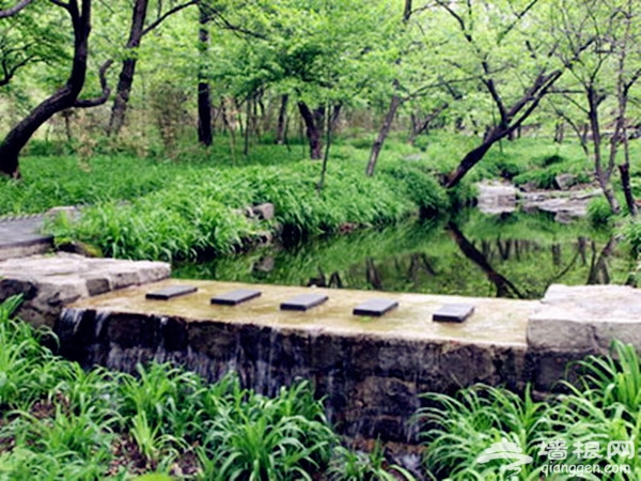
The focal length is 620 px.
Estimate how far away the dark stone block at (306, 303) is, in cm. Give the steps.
Opposite edges: (279, 308), (328, 296)
True size ≈ 33.2 cm
Size in the image = √((328 - 279)² + (308 - 296)²) = 50 px
Depth = focal length × true size / size in the image = 620 × 33.2 / 50 = 411.7 cm
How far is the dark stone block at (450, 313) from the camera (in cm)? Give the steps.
Opposite edges: (433, 313), (472, 313)
True size ≈ 23.7 cm
Size in the image = 472 - 433 = 39 px
Depth = focal length × true size / size in the image = 620 × 23.7 / 39 = 376.8 cm
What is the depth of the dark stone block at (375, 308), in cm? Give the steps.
Opposite edges: (354, 307), (395, 307)
True size ≈ 26.3 cm
Size in the image = 395 - 354 = 41 px
Depth = focal length × true size / size in the image = 620 × 26.3 / 41 = 397.7 cm
